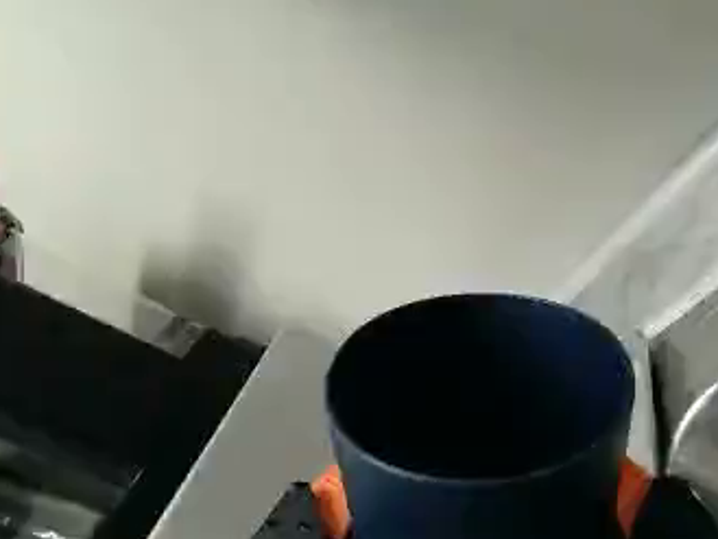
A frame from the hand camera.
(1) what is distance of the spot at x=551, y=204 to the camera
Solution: about 49.2 cm
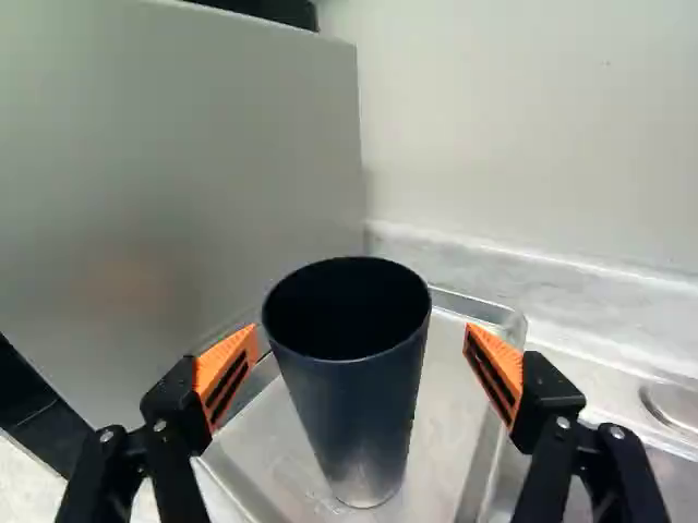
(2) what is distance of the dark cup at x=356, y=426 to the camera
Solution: about 12.3 cm
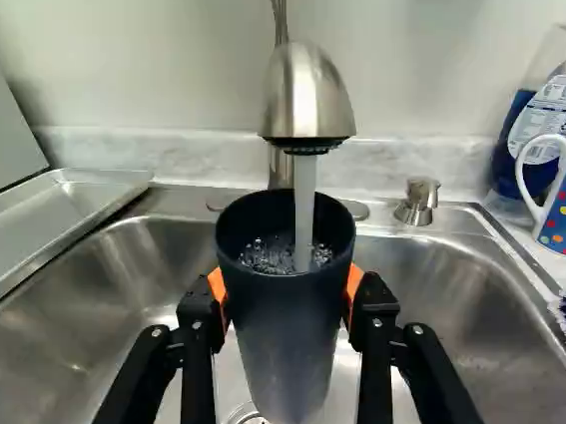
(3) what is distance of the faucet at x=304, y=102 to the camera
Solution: about 11.7 cm
